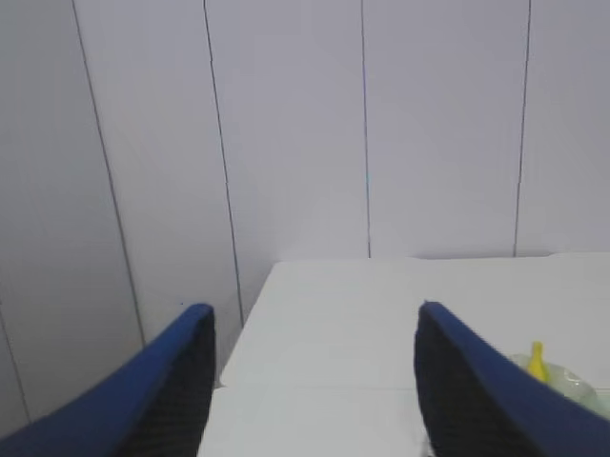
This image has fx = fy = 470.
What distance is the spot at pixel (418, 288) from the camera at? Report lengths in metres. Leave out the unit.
1.16

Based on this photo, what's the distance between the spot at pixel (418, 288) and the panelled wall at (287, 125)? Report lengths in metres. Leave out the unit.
0.55

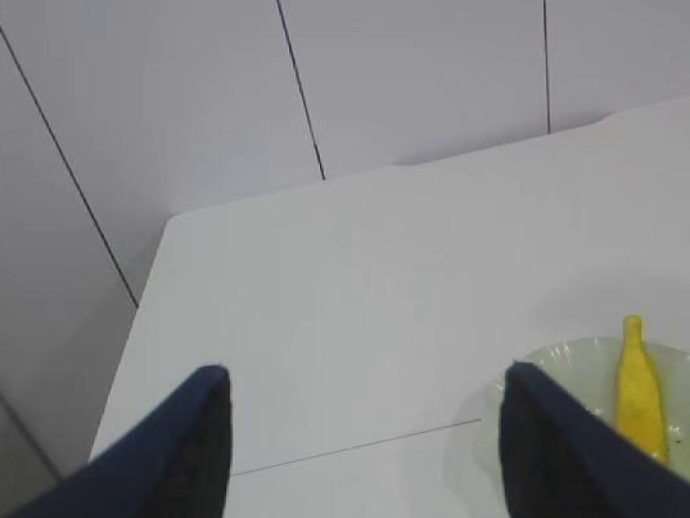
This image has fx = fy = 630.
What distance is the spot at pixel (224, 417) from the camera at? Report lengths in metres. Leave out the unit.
0.11

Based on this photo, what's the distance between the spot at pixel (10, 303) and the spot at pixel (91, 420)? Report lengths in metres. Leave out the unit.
0.32

